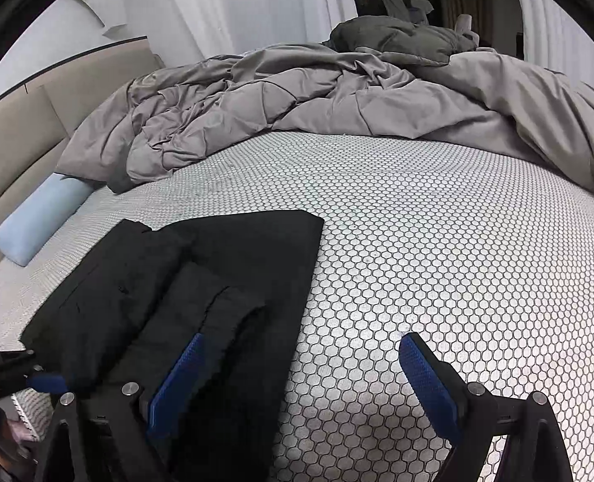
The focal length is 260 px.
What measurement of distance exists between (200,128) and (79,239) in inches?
14.88

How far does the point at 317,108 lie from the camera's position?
0.472 meters

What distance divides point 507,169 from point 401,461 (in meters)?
0.399

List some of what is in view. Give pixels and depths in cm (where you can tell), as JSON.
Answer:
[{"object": "light blue bolster pillow", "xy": [42, 221]}, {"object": "beige headboard", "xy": [12, 147]}, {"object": "crumpled grey duvet", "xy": [332, 105], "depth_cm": 45.4}, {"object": "white honeycomb-patterned mattress", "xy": [436, 271], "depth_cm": 18.6}]

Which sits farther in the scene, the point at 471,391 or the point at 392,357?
the point at 392,357

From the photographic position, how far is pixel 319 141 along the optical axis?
0.443 m

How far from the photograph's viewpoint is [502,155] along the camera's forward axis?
1.031ft

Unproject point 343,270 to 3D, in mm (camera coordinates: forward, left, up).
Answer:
(206, -38, -24)

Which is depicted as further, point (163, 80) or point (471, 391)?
point (163, 80)

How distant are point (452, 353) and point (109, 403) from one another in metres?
0.189

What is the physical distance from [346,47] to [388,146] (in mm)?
351

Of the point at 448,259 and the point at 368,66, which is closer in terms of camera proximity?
the point at 448,259

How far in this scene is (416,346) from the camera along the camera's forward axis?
3.46 inches

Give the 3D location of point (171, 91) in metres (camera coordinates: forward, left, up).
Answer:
(0.629, 0.389, 0.480)

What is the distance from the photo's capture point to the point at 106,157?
58.3cm

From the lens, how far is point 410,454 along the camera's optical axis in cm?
9.5

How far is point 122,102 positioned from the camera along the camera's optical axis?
0.614 meters

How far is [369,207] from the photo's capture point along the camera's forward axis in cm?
26.4
